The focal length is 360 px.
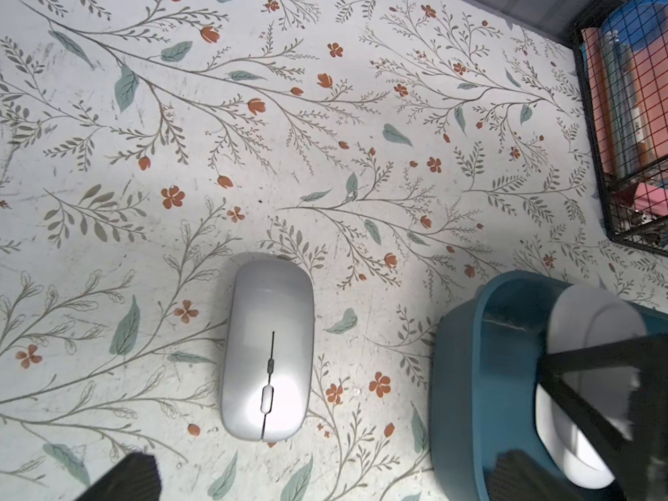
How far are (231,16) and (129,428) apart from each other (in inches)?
12.66

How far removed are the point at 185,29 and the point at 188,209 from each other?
157mm

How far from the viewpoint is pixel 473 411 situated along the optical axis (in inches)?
8.01

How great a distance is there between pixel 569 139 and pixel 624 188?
0.077 metres

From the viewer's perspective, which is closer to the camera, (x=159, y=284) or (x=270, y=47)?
(x=159, y=284)

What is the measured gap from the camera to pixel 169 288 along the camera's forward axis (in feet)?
0.767

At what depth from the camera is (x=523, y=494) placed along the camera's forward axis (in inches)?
3.20

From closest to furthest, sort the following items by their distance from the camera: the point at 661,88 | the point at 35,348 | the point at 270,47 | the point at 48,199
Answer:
the point at 35,348 < the point at 48,199 < the point at 270,47 < the point at 661,88

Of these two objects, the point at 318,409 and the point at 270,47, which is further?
the point at 270,47

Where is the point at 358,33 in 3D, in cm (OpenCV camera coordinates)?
(2.4, -20.5, 37.3)

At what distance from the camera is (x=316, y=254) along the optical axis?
0.277 m

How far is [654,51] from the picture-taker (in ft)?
1.472

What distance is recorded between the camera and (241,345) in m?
0.214

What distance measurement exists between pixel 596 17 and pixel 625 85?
11.0cm

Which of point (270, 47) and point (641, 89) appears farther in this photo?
point (641, 89)

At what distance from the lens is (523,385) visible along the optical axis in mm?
297

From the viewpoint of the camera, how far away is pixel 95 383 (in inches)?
7.98

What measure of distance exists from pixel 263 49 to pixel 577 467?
0.400m

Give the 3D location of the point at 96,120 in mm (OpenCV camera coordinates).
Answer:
(-172, -87, 255)

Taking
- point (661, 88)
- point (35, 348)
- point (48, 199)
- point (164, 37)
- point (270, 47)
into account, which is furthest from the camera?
point (661, 88)

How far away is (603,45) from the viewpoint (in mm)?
460

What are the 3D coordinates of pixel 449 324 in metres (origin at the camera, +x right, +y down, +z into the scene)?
(0.085, 0.052, 0.266)

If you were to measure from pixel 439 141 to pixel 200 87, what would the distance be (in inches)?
8.82
